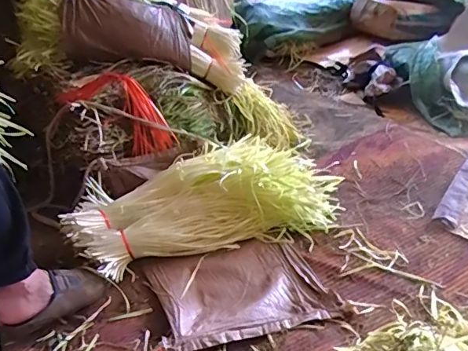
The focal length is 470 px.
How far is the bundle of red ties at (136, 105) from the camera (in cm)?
114.5
